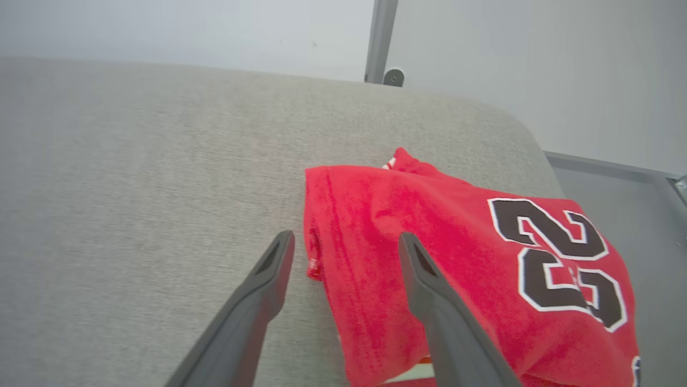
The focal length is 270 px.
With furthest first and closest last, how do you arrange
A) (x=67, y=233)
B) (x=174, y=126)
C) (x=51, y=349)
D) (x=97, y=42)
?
(x=97, y=42)
(x=174, y=126)
(x=67, y=233)
(x=51, y=349)

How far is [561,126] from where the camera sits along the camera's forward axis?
0.705 m

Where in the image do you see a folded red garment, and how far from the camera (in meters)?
(461, 244), 0.173 meters

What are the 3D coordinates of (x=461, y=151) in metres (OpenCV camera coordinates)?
(0.132, -0.046, 0.292)

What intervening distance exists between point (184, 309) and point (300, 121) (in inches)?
7.94

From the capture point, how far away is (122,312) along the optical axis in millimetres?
167

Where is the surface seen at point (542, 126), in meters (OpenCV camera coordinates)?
(0.548, -0.184, 0.707)

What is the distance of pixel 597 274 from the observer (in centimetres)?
17.0

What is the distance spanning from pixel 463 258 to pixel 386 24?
50.2 cm

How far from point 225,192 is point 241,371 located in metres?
0.182

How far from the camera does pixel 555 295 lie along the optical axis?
153mm

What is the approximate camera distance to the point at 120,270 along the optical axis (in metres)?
0.180

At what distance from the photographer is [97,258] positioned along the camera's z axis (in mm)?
183

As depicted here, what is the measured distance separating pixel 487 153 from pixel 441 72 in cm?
39.7

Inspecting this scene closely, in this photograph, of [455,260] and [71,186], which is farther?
[71,186]

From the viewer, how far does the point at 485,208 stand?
7.86 inches

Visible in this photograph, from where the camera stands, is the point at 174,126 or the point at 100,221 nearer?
the point at 100,221

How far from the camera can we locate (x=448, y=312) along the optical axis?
0.073 metres

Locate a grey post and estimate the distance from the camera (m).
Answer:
(380,37), 0.522 m
